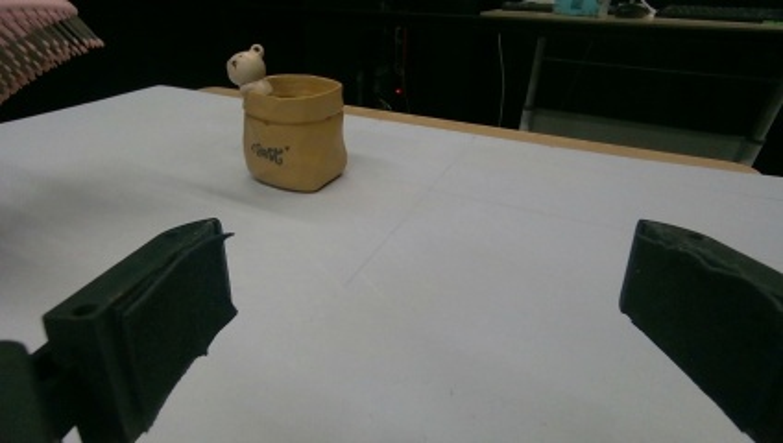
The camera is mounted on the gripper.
The breadth of the cup is about 7.6 cm.
